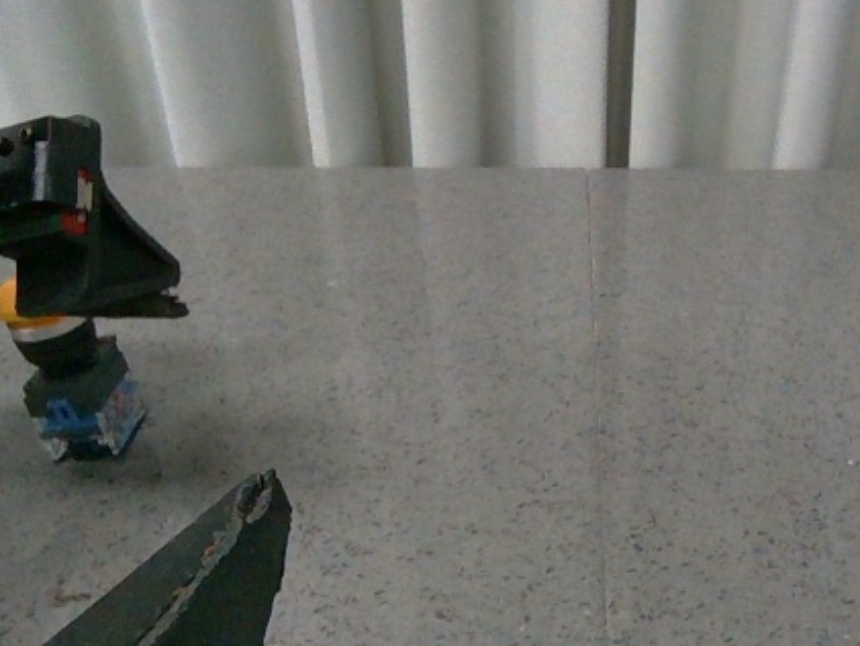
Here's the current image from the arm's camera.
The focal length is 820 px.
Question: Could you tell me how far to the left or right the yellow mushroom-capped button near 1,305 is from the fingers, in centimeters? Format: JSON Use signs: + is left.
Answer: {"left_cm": 20.3}

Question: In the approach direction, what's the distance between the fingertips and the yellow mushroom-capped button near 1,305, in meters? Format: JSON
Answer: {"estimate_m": 0.183}

